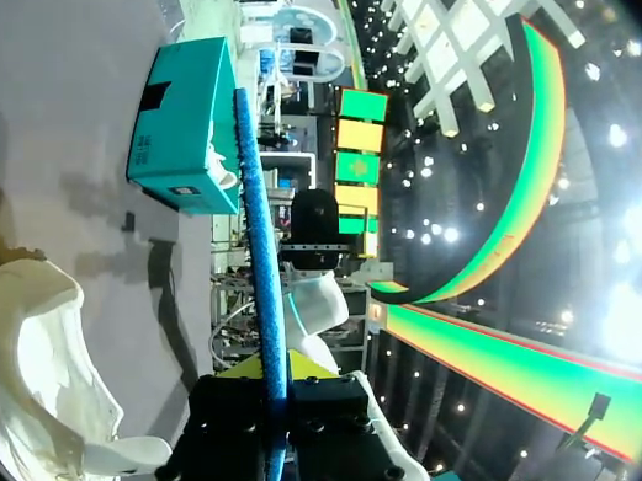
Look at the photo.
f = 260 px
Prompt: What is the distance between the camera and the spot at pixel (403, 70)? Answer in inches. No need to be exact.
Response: 224 inches.

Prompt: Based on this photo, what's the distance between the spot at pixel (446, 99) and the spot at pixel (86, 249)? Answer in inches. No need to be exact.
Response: 230 inches.

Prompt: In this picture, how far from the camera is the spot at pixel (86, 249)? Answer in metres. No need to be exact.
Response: 0.23 metres.

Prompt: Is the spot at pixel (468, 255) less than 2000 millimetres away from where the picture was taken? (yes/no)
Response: No.

